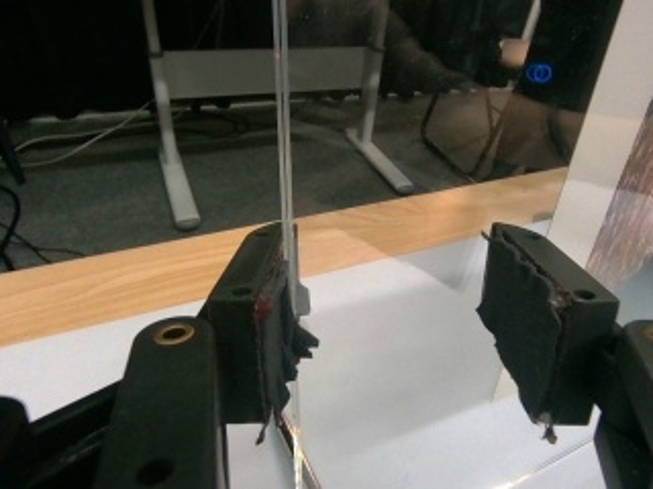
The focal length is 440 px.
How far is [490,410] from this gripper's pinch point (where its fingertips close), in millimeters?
142

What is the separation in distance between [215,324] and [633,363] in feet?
0.214

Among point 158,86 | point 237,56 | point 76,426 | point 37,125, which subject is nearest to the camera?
point 76,426

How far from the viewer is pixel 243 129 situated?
1936 mm

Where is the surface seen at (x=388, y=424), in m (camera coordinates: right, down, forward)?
(0.029, 0.083, 0.202)

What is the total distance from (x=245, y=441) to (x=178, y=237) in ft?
3.863

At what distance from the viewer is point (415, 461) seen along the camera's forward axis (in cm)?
18.9

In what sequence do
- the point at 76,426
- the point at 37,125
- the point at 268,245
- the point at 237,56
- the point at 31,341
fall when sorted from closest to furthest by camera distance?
the point at 76,426
the point at 268,245
the point at 31,341
the point at 237,56
the point at 37,125

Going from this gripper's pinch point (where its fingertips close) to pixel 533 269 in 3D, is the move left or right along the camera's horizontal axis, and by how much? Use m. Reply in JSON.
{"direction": "right", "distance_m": 0.024}

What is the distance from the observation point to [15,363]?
0.705 feet

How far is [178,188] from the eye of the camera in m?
1.454

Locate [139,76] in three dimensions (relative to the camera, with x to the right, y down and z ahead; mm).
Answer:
(-737, -668, 1791)

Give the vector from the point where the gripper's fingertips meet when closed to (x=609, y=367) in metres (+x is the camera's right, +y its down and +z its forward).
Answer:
(0.031, 0.018, -0.041)

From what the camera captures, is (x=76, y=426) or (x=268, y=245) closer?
(x=76, y=426)

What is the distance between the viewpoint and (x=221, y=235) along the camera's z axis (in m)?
0.334

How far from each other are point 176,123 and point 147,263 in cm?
173.2

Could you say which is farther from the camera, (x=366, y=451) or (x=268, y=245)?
(x=366, y=451)

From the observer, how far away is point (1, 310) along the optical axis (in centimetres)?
26.4

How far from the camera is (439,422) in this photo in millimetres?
204

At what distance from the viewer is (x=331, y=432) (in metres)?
0.197

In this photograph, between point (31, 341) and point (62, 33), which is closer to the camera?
point (31, 341)

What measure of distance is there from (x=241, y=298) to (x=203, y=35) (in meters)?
1.748

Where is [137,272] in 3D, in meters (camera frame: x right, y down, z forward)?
(-0.123, 0.018, 0.297)

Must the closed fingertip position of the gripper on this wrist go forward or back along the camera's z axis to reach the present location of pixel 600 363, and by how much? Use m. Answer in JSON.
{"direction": "back", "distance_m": 0.038}

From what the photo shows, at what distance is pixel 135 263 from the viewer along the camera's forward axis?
30.3 cm

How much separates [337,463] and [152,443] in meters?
0.154

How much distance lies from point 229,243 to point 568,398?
277 mm
